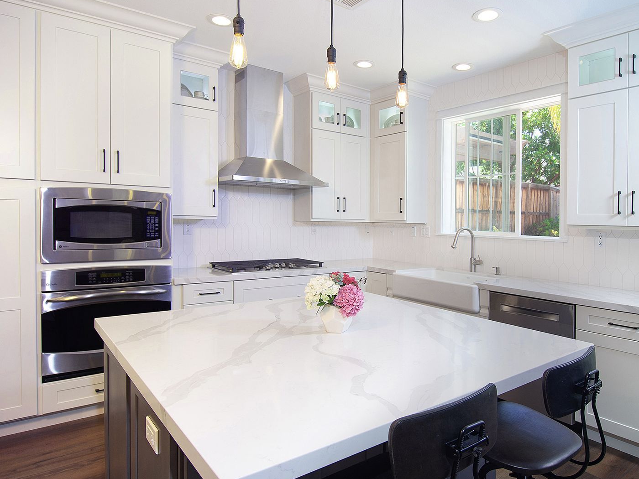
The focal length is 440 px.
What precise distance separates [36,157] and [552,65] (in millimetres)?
3628

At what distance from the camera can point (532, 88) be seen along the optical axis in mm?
3436

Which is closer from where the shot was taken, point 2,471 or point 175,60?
point 2,471

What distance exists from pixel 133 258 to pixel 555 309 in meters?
2.78

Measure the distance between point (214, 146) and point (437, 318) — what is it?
2438 millimetres

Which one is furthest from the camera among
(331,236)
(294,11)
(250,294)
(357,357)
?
(331,236)

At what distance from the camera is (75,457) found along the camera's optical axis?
8.32 feet

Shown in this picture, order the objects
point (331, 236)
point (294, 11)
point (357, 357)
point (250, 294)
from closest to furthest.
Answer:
point (357, 357), point (294, 11), point (250, 294), point (331, 236)

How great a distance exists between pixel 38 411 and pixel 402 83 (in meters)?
2.89

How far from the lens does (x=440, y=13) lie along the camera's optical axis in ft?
9.12

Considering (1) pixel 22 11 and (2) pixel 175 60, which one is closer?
(1) pixel 22 11

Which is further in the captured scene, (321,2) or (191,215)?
(191,215)

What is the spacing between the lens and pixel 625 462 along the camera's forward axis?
7.67ft

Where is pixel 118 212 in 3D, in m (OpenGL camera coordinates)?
(-1.32, 0.18, -3.04)

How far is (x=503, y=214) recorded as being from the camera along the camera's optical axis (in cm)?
382

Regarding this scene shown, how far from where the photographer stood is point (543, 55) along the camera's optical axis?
3341 mm

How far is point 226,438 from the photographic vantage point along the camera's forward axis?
95 centimetres

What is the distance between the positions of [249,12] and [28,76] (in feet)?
4.54

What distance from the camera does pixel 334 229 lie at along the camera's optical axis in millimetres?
4824

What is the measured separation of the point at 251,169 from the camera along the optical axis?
3.72m

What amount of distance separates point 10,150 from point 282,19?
72.9 inches

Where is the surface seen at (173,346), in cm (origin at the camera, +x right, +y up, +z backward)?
(-52, -39, -163)

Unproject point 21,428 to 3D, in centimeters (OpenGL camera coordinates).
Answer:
(-184, -118, -286)
